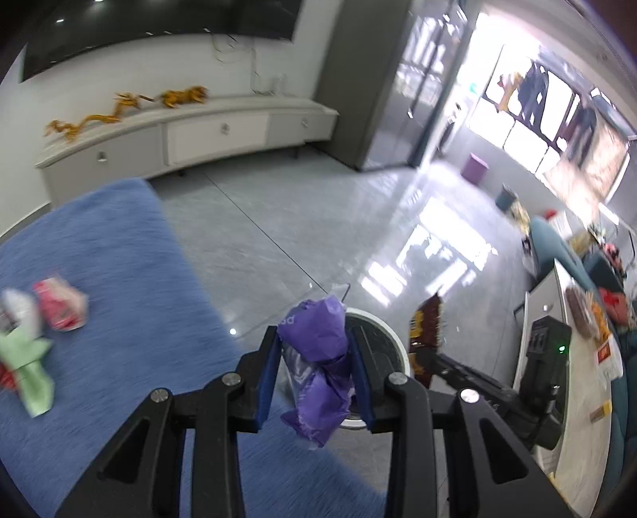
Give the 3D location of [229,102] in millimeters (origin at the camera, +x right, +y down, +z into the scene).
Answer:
(-459, -892, 1034)

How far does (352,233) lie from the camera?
1163 mm

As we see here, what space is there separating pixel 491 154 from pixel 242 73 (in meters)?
3.296

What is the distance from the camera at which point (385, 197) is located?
5.036ft

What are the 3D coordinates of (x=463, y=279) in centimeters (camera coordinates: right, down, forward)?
(81.8, 6.4, 117.2)

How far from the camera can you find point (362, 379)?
8.2cm

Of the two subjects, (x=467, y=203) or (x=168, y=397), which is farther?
(x=467, y=203)

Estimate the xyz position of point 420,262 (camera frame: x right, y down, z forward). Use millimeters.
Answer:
(533, -30, 1160)

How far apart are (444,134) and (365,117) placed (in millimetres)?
1666

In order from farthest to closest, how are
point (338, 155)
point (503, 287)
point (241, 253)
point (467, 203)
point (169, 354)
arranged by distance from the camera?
1. point (467, 203)
2. point (338, 155)
3. point (503, 287)
4. point (241, 253)
5. point (169, 354)

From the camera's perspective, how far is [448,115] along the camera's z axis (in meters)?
1.878

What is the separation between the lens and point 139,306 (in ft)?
0.627

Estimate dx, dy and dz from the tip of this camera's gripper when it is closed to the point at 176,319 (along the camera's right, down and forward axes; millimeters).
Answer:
(-127, 12, 66)

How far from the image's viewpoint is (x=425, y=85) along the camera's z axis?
1.361 metres

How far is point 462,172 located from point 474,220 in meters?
1.432

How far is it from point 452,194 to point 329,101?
57.80 inches

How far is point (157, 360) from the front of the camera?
166 mm

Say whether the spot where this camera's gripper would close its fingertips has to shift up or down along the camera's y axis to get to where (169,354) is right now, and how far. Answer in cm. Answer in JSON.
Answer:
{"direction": "down", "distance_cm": 3.9}

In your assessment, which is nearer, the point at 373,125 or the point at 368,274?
the point at 368,274

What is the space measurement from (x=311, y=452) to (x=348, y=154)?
1.792 m

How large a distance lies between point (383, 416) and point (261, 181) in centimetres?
136.1

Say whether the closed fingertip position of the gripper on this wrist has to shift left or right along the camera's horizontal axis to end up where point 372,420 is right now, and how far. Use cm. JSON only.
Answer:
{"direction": "right", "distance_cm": 1.8}

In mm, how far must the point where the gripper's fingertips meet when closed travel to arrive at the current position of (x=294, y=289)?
724

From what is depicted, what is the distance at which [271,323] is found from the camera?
2.416 ft

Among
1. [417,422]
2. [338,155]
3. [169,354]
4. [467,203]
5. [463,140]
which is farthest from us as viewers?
[463,140]

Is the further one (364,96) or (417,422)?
(364,96)

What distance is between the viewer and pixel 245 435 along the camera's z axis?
0.488ft
